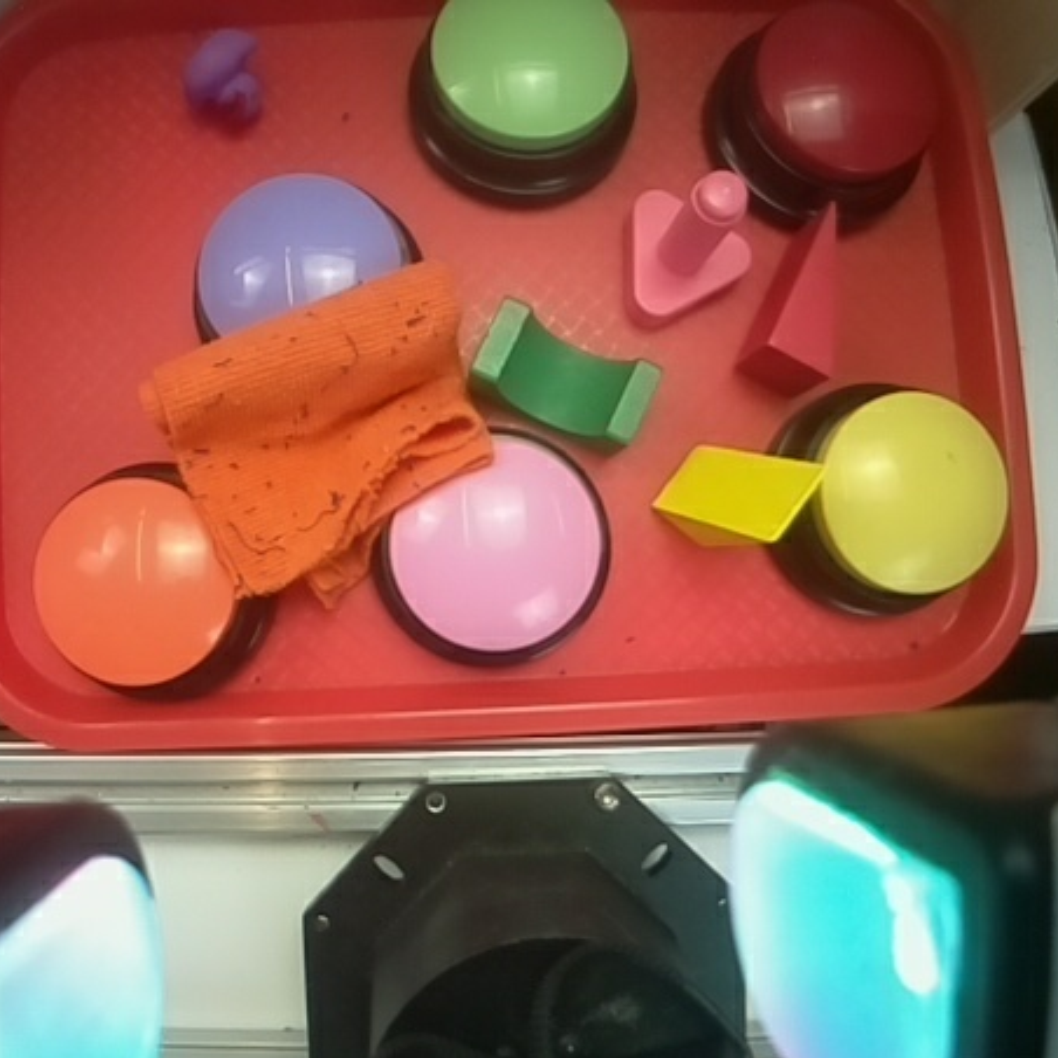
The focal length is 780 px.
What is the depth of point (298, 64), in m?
0.295
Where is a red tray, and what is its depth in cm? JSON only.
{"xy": [1, 469], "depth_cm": 28.9}
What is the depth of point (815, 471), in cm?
23.4
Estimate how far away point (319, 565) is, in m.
0.263
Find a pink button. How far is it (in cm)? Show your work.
Position in the image: (497, 541)
Endpoints: (410, 633), (591, 485)
Apparent size = √((591 - 410)² + (633 - 485)²) = 234 px
True size ≈ 8.0 cm
Distance from the camera = focal length · true size / apparent size = 780 · 8.0 / 234 = 26.7 cm
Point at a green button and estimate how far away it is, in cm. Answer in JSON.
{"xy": [530, 69], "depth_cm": 26.3}
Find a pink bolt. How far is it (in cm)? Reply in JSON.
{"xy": [689, 244], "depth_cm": 26.1}
